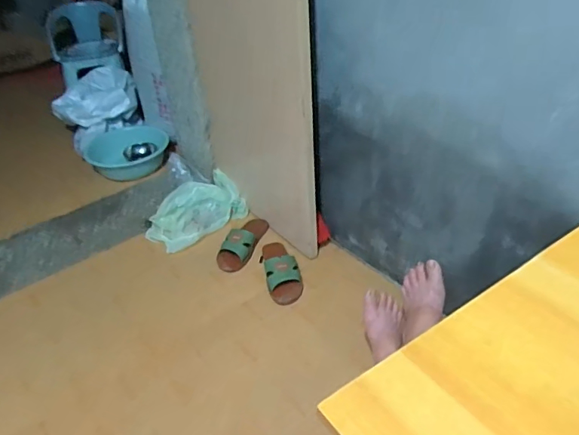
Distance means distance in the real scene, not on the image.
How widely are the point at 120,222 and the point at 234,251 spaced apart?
45.4 centimetres

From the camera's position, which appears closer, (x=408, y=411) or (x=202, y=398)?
(x=408, y=411)

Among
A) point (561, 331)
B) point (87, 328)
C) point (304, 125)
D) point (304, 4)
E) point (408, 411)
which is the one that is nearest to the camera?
point (408, 411)

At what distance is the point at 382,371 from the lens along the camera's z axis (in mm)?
417

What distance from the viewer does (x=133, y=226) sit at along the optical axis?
1529mm

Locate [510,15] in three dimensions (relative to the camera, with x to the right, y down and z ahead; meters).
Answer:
(0.339, -0.309, 0.746)

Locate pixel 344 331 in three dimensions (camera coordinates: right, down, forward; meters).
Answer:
(0.120, 0.250, 1.059)

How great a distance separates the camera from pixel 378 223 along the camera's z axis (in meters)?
1.221

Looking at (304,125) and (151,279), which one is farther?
(151,279)

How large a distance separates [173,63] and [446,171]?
35.93 inches

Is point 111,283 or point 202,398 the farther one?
point 111,283

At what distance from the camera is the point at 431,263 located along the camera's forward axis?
0.940 metres

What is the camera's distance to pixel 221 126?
143.3cm

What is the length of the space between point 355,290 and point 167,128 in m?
0.943

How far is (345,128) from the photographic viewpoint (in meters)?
1.134

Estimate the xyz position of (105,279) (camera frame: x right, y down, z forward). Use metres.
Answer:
(-0.498, 0.168, 1.280)

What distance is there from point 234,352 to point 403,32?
2.445ft

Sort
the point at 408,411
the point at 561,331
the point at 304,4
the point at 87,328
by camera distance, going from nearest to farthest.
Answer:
the point at 408,411 → the point at 561,331 → the point at 304,4 → the point at 87,328

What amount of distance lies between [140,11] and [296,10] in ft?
2.247

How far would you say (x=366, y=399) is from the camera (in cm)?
39.8

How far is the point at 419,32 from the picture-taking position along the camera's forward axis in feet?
2.902

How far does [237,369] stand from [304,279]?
11.68 inches

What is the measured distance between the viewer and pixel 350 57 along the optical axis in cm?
100.7
